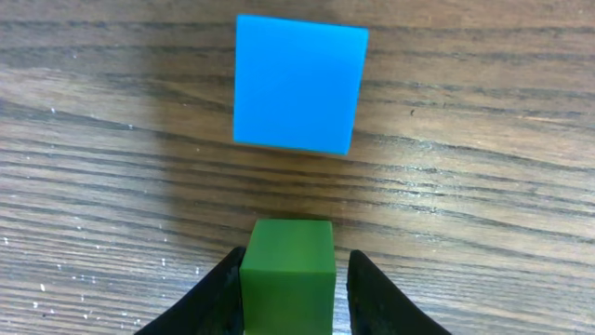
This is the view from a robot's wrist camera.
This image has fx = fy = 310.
From the viewpoint of this photo, the blue cube @ <299, 82> is 6.3 centimeters away.
The camera sees the green cube @ <289, 265> at a depth of 7.9 centimeters.
Looking through the camera, the spot at pixel <487, 256> is about 10.5 centimeters away.
distance from the green cube @ <289, 265> to the blue cube @ <299, 82> is roughly 4.6 centimeters
The picture puts the spot at pixel <187, 186> at a depth of 10.2 centimeters.
The estimated depth of the spot at pixel <171, 247> from the camera is 11.0 centimeters.
